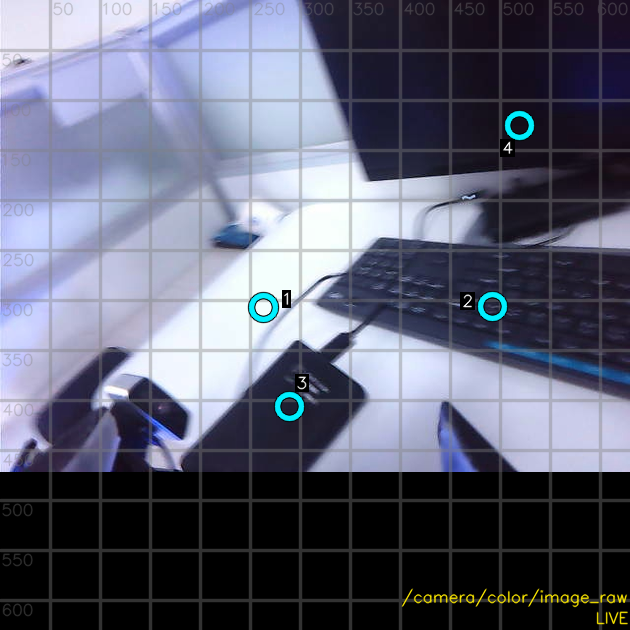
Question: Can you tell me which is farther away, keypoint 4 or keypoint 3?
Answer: keypoint 4

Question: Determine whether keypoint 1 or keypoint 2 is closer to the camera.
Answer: keypoint 2

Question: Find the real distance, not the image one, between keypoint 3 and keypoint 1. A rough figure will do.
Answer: approximately 30 cm

